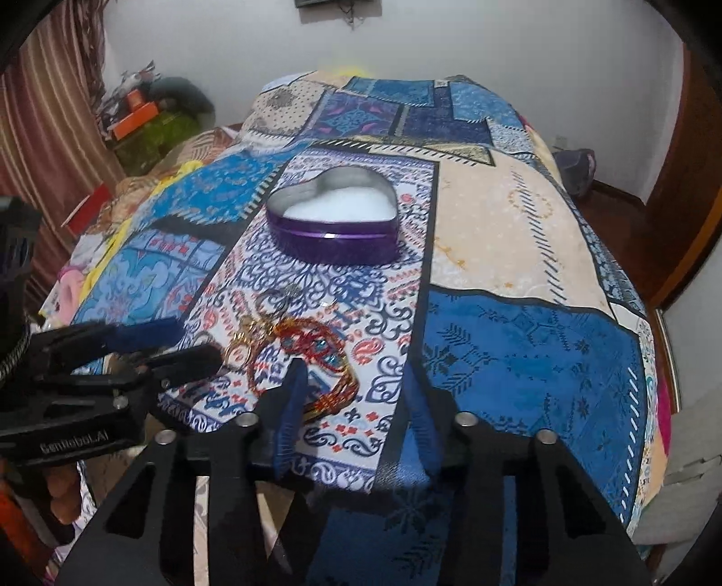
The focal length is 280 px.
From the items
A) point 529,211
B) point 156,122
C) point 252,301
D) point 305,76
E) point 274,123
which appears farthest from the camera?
point 156,122

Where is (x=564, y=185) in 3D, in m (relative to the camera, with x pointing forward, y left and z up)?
(0.985, -1.042, 0.551)

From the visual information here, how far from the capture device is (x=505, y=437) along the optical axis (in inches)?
2.64

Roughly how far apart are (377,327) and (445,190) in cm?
18.0

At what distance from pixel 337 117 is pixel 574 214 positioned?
0.527m

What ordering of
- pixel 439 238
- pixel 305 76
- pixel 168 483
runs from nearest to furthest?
pixel 168 483, pixel 439 238, pixel 305 76

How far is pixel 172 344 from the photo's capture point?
0.162m

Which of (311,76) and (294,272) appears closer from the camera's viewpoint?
(294,272)

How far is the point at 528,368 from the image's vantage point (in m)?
0.120

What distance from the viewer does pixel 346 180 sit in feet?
0.760

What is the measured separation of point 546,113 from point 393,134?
1342 mm

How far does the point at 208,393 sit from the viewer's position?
5.13 inches

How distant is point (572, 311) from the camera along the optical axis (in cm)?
15.1

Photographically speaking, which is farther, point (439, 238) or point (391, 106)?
point (391, 106)

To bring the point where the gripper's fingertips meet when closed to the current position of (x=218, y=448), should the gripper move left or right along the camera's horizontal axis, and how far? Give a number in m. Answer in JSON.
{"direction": "left", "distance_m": 0.038}

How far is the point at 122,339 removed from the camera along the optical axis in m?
0.133

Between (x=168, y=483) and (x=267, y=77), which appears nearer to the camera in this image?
(x=168, y=483)

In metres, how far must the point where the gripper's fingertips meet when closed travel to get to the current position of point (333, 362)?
0.016

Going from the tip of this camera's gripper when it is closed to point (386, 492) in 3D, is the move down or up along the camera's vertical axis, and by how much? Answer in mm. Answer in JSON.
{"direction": "down", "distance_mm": 33}

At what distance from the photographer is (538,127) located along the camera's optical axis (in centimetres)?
109.4

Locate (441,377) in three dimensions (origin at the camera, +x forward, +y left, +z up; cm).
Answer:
(12.2, -4.2, -3.7)

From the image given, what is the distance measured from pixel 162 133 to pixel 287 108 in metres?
1.207

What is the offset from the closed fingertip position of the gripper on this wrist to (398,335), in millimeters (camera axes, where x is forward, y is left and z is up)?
(19, -24, 16)

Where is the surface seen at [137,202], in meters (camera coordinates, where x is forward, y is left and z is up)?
(0.698, 0.725, 0.324)

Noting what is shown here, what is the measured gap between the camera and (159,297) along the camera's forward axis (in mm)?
197

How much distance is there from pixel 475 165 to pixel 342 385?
1.011 ft

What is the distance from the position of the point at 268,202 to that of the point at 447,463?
19.5 centimetres
